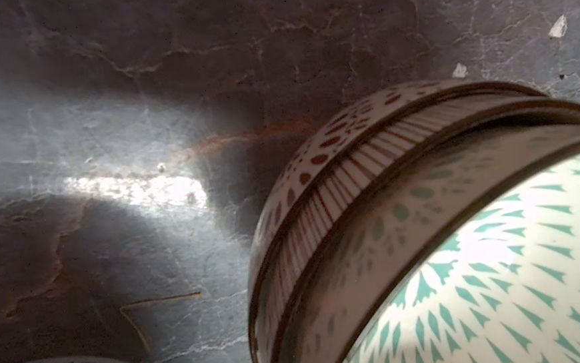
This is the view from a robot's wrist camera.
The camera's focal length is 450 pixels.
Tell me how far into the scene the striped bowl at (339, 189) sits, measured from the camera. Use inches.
About 3.8 in.
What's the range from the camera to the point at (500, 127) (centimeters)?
Somewhere near 9.3 cm.
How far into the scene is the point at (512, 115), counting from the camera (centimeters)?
Roughly 9.5 cm.
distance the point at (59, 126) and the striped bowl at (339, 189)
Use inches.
About 3.5 in, straight-line.
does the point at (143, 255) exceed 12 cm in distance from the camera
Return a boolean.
true
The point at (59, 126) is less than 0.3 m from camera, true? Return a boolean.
true
